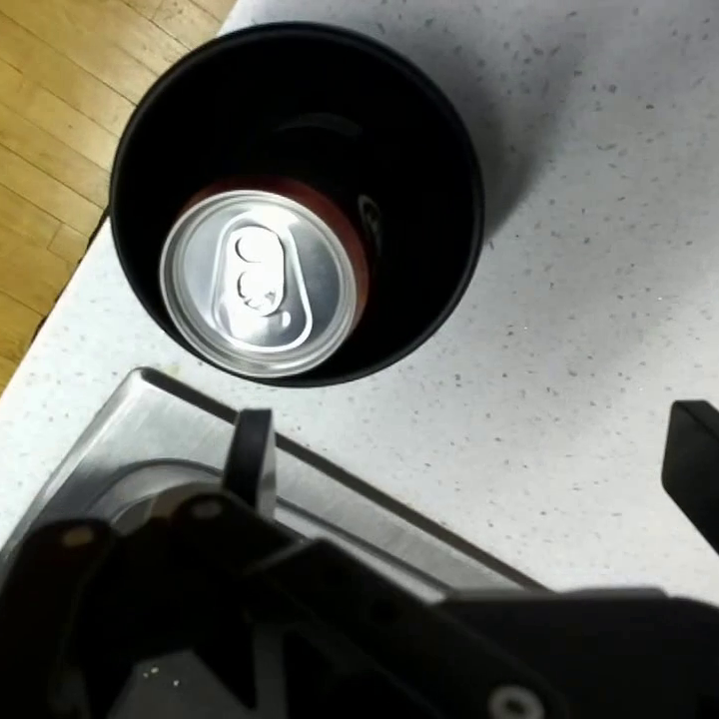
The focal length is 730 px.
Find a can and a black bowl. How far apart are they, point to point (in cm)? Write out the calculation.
Can: pixel (262, 271), depth: about 19.3 cm
Black bowl: pixel (293, 101), depth: about 25.5 cm
Offset across the image: about 6.7 cm
Depth offset = 25.5 - 19.3 = 6.2 cm
Straight-line distance = sqrt(offset across the image^2 + depth offset^2) = sqrt(6.7^2 + 6.2^2) = 9.1 cm
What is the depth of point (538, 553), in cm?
38.0
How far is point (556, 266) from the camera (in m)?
0.300
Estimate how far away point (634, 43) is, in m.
0.259
